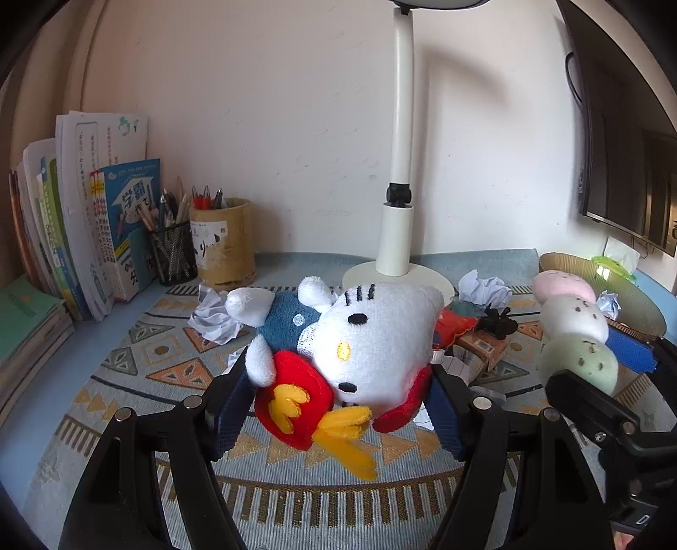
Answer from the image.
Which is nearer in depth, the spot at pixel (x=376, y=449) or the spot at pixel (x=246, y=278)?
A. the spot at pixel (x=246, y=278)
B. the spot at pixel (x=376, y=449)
B.
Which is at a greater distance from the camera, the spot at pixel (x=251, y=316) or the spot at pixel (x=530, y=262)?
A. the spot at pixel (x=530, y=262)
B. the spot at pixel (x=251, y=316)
A.
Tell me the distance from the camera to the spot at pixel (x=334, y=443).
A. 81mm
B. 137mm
A.
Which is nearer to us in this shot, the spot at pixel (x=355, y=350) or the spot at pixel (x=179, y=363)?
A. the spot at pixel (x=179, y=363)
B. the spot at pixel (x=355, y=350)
B.
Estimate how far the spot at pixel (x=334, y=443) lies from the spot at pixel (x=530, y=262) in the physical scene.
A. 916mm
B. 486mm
B.
